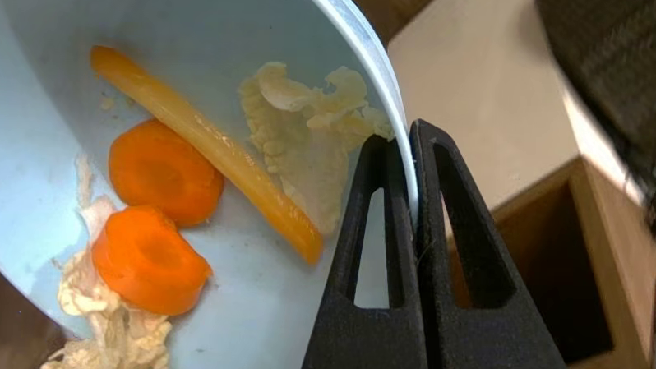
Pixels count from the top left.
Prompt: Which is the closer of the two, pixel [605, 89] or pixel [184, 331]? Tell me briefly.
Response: That would be pixel [184, 331].

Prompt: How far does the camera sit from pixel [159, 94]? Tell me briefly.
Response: Approximately 14.9cm.

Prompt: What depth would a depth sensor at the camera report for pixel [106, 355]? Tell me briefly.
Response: About 14.2cm from the camera.

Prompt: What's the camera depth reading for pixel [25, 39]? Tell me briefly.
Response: Pixel [25, 39] sits about 13.5cm away.

